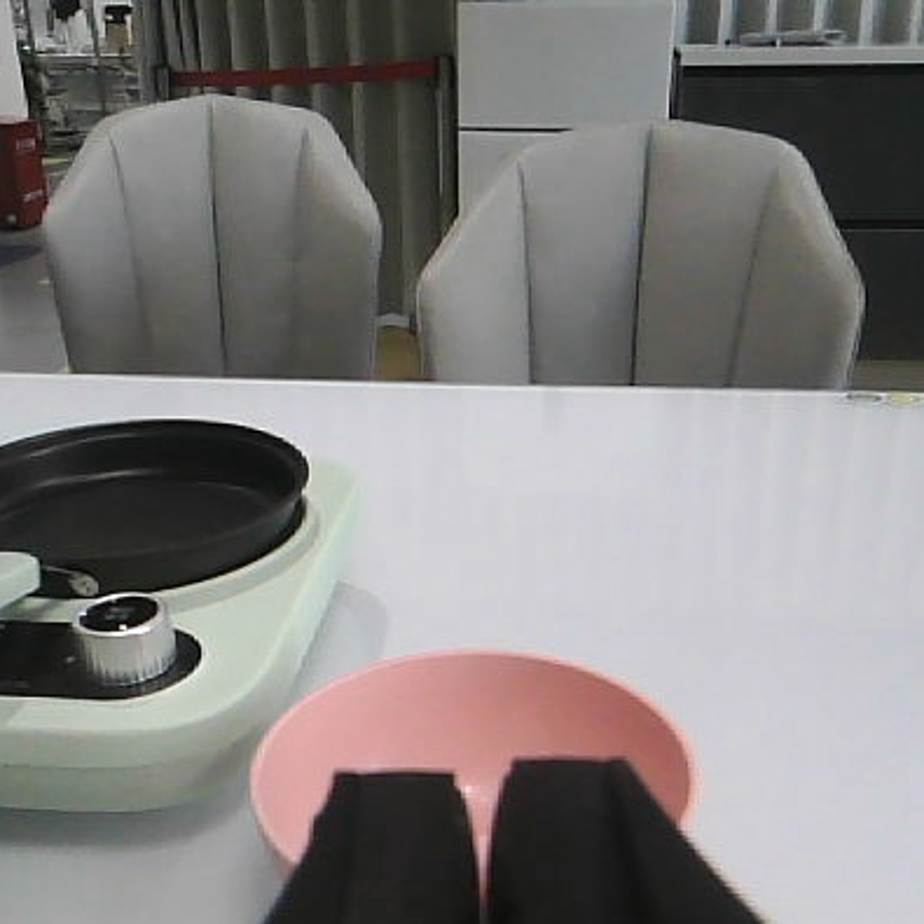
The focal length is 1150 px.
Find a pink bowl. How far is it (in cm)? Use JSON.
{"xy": [447, 712], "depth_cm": 40.0}
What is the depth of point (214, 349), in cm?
180.3
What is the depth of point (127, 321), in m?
1.72
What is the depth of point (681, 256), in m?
1.29
